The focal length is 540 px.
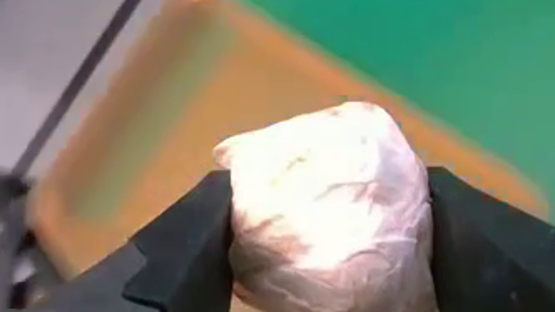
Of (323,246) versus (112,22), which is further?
(112,22)

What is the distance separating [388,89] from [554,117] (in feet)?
0.30

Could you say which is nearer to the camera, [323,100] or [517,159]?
[517,159]

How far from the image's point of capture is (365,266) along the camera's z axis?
8.9 centimetres

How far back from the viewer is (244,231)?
3.64 inches

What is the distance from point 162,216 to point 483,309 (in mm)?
49

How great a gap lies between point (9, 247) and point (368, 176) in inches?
15.62

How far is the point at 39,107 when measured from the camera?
1.84m

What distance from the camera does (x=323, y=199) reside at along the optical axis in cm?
9.2

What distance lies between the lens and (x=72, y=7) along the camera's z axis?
1.89m

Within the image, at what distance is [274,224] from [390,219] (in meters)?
0.02

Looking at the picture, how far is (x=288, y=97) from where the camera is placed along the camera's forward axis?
0.35 metres

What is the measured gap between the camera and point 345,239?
90 millimetres

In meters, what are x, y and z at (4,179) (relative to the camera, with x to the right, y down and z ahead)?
(-0.231, 0.019, 0.458)

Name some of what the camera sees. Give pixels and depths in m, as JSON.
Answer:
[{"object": "garlic bulb", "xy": [330, 217], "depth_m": 0.091}]

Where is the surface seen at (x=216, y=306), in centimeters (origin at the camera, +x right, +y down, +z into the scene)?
(-1.0, 2.4, 8.9)

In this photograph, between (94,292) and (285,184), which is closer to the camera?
(94,292)

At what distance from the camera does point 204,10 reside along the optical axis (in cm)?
35.3
